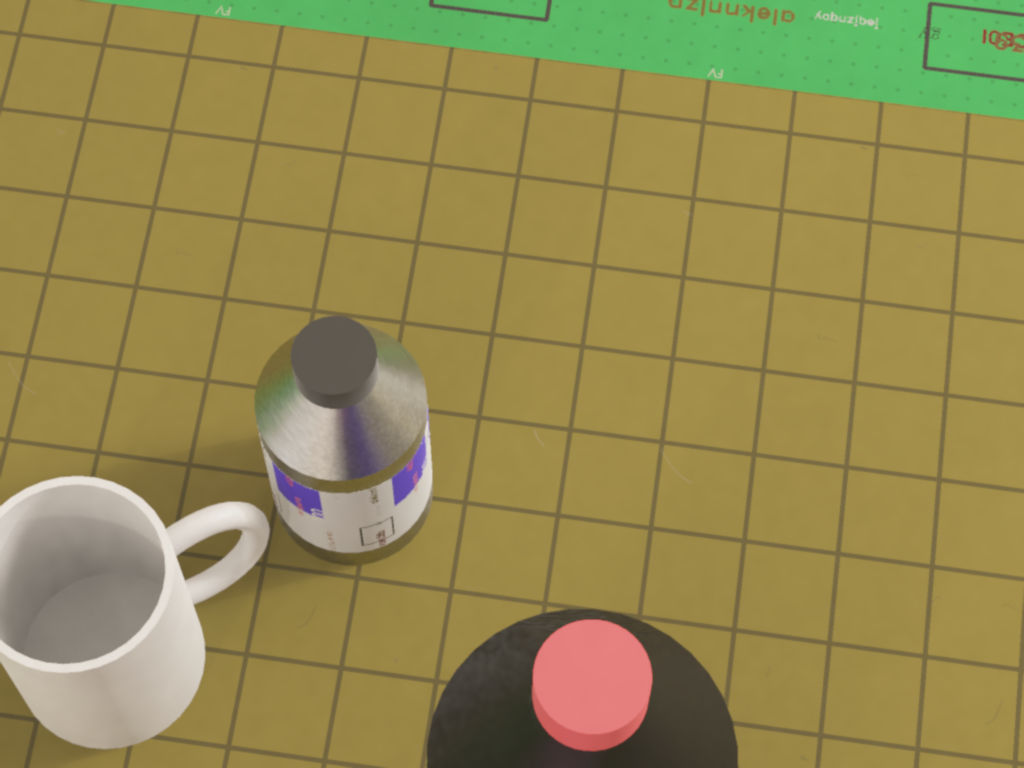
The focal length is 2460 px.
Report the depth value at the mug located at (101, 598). About 37.4 inches
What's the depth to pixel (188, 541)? About 34.4 inches
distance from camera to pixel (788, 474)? About 38.4 inches
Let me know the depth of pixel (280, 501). About 36.7 inches
